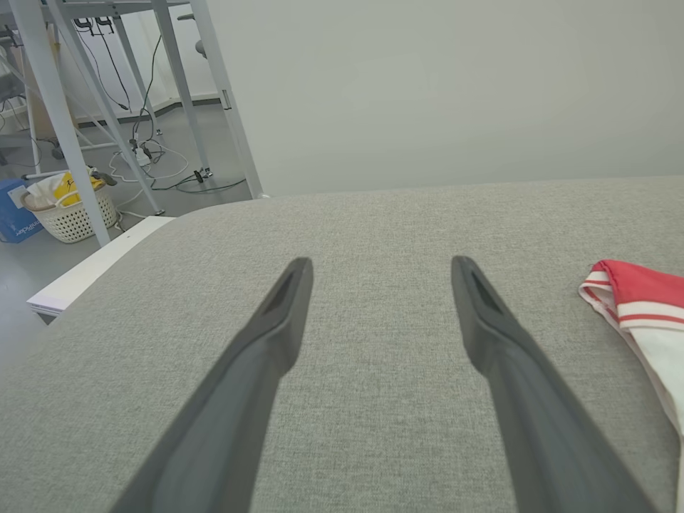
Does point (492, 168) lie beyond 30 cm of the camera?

Yes.

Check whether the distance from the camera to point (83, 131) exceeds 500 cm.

No.

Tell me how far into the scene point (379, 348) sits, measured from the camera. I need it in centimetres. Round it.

23

